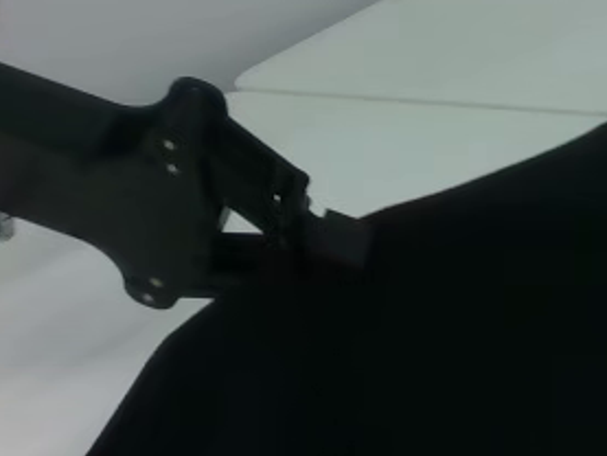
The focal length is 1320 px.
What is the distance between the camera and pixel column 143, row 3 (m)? Around 0.913 m
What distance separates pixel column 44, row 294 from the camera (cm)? Around 65.1 cm
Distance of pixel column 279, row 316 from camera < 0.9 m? Yes
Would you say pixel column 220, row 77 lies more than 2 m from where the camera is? No
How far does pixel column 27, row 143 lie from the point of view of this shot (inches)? Around 16.5 in
